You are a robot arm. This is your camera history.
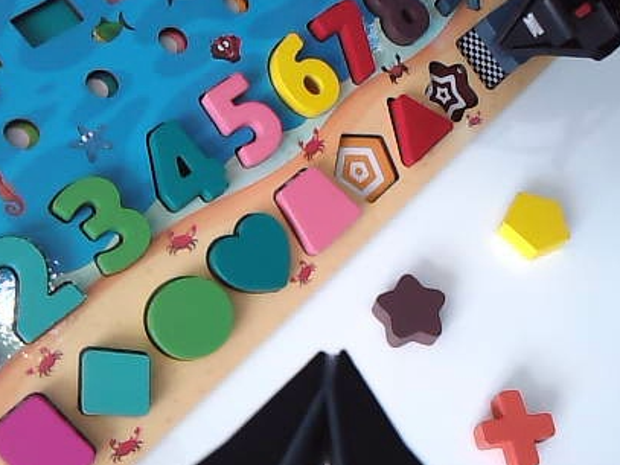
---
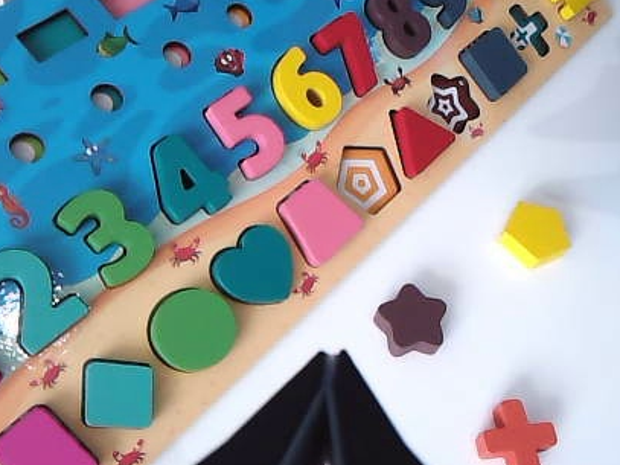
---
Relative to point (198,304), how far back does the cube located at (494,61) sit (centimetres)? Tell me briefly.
9.4 centimeters, approximately.

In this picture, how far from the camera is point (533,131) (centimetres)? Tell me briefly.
40.2 centimeters or so.

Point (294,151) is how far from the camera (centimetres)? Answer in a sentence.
I'd estimate 34.0 centimeters.

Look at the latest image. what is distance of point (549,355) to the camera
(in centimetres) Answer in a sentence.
The camera is 33.0 centimeters from point (549,355).

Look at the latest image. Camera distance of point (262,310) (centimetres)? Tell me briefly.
Estimated at 31.7 centimeters.

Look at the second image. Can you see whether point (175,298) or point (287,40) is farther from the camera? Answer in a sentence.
It would be point (287,40).

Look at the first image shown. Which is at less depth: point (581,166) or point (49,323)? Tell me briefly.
point (49,323)

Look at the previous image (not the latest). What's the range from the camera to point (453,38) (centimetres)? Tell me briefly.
Approximately 39.1 centimeters.

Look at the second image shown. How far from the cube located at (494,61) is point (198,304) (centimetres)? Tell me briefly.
Roughly 22.3 centimeters in a straight line.

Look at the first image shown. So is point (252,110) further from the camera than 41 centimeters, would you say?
no

